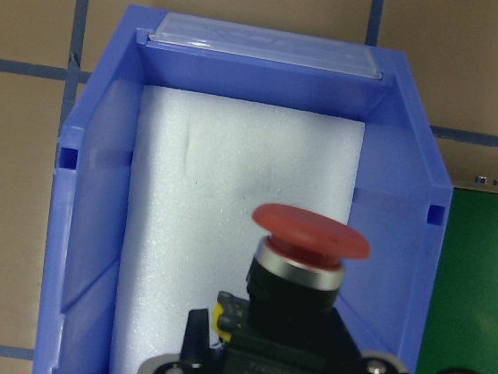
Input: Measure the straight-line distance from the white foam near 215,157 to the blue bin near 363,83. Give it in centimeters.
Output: approx 11.8 cm
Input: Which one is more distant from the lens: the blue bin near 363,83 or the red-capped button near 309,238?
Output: The blue bin.
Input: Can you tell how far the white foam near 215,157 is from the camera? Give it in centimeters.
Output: 31.7 cm or so.
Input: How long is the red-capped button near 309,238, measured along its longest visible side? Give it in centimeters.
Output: 4.3 cm.
